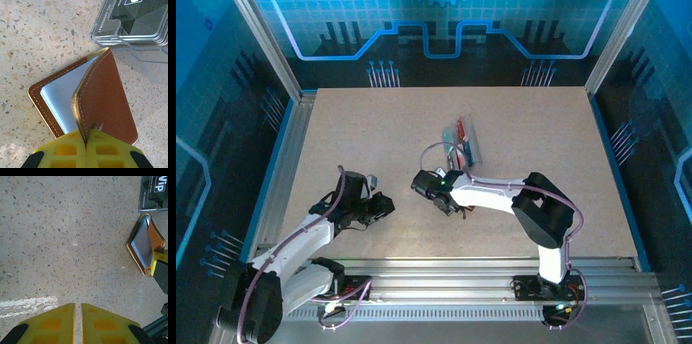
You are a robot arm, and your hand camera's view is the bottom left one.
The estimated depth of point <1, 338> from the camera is 12.3cm.
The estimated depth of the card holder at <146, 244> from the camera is 25.9cm.
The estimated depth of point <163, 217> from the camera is 33.8cm.
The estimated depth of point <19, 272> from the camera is 12.5cm.
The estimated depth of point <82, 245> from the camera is 17.4cm.
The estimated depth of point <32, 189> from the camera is 12.1cm.
